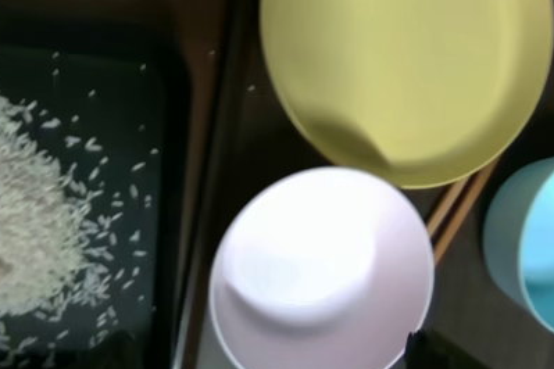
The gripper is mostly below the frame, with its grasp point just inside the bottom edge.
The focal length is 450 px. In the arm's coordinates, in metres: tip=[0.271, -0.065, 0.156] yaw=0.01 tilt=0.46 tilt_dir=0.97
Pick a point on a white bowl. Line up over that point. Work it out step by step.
White bowl: at (321, 283)
Going straight down, the gripper lands at: (189, 229)
Offset right in the picture ≈ 0.079 m
Offset up in the picture ≈ -0.035 m
Picture right, in the arm's axes = (cos(yaw), sin(yaw)) = (cos(0.01), sin(0.01)) = (1.000, 0.010)
Picture up, in the arm's axes = (-sin(yaw), cos(yaw)) = (-0.010, 1.000)
Move = offset right × picture right + offset up × picture up = 0.079 × (1.000, 0.010) + (-0.035) × (-0.010, 1.000) = (0.079, -0.034) m
Target = tip + move = (0.271, -0.065) + (0.079, -0.034) = (0.350, -0.099) m
Distance to move = √(0.079² + (-0.034)²) = 0.086 m
Already lined up (within 0.02 m)? 0.086 ≥ 0.02, so no
